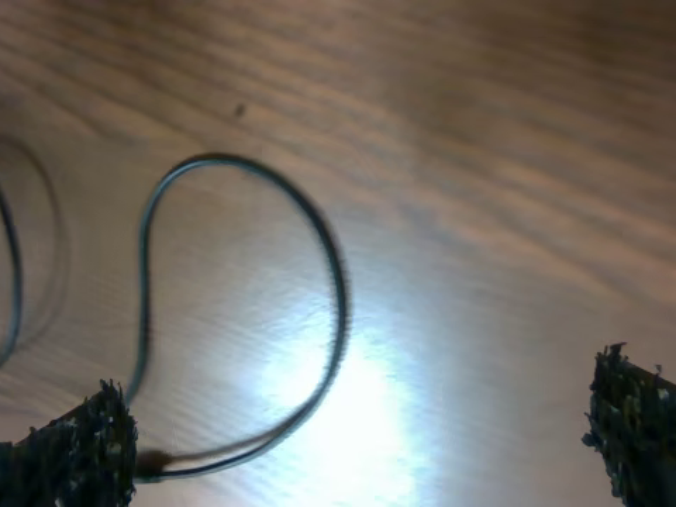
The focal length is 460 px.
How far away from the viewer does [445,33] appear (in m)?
0.197

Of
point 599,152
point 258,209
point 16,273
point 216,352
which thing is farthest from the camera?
point 16,273

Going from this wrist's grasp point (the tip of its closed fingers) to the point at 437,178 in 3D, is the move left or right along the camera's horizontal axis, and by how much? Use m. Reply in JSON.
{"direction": "right", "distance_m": 0.044}

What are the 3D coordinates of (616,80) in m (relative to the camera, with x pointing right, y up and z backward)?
(0.115, 0.071, -0.184)

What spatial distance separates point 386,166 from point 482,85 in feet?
0.179

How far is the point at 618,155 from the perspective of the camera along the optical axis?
188 mm

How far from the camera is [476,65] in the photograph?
0.196 meters

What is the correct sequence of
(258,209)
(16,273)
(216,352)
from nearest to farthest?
1. (258,209)
2. (216,352)
3. (16,273)

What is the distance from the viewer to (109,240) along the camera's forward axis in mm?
258

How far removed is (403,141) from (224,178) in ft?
0.303

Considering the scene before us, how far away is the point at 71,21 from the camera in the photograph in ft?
0.792

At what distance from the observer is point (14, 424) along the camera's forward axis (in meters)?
0.300

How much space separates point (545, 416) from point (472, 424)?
0.113 feet

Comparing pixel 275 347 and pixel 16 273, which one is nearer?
pixel 275 347

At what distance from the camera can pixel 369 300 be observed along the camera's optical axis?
226 millimetres

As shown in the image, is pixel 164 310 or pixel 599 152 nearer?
pixel 599 152

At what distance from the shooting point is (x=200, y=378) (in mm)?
258

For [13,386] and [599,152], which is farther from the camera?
[13,386]

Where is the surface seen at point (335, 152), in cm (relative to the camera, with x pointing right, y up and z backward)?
(-0.1, 4.8, -21.8)

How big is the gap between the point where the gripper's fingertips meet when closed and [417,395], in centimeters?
14.3

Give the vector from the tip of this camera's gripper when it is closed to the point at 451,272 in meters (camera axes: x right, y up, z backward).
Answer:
(0.051, 0.025, -0.119)

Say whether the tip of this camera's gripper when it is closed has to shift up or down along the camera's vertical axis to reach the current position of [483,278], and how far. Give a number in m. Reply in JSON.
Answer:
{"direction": "up", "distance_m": 0.023}

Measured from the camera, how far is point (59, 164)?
0.845ft

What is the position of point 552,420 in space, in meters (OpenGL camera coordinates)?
(0.102, -0.079, -0.213)

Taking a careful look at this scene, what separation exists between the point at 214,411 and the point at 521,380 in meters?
0.165

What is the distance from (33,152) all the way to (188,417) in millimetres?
175

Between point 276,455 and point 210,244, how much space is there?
0.122 meters
